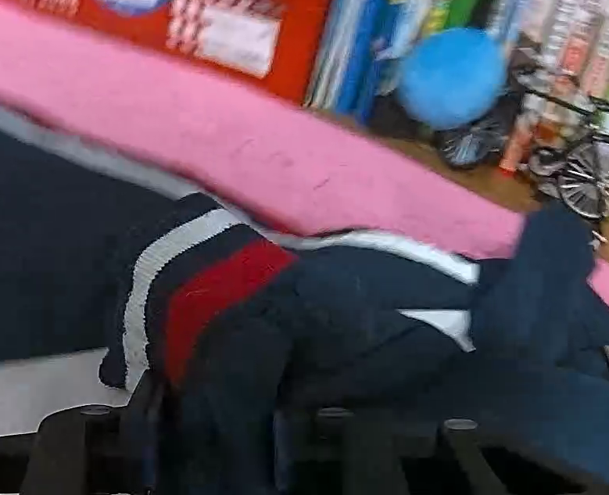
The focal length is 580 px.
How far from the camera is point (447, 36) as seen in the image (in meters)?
0.38

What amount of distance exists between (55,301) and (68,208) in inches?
2.17

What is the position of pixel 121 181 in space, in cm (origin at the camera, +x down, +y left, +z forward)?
(-3.0, 8.1, 25.4)

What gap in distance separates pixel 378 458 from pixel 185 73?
39.4 cm

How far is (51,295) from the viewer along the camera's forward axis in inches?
7.48

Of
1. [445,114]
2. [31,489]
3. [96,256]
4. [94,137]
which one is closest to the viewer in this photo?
[31,489]

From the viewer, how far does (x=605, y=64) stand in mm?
393

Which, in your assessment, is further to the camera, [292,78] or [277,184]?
[292,78]

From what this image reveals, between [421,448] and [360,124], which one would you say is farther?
[360,124]

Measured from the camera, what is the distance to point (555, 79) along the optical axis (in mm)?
408

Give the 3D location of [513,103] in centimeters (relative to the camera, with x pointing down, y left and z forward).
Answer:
(-10.7, -16.0, 41.7)

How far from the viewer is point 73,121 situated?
32.2 centimetres

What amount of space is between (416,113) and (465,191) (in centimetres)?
7.0

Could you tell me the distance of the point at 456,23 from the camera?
40.3 cm

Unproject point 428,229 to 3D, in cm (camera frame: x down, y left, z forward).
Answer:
(-1.0, -7.0, 32.4)

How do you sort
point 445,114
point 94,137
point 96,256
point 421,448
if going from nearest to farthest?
1. point 421,448
2. point 96,256
3. point 94,137
4. point 445,114

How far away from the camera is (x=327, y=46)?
1.407 ft

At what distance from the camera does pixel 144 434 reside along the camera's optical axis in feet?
0.30

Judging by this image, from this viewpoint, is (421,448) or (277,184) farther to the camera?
(277,184)

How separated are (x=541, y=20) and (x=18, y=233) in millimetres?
381

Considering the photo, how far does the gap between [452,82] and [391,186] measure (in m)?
0.10

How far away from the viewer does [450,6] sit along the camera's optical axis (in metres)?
0.40
